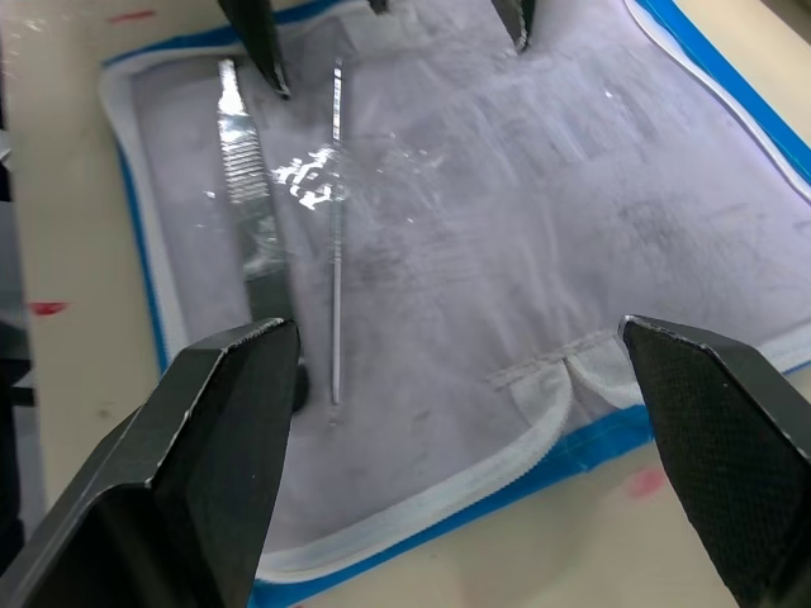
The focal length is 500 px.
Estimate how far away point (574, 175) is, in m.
0.140
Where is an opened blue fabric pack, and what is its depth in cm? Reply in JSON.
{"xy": [483, 255], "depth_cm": 13.0}
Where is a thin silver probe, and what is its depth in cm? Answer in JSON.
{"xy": [337, 241], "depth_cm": 13.2}
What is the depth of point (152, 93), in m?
0.154
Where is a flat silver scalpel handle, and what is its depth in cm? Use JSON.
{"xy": [247, 190], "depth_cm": 13.9}
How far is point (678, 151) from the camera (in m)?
0.143
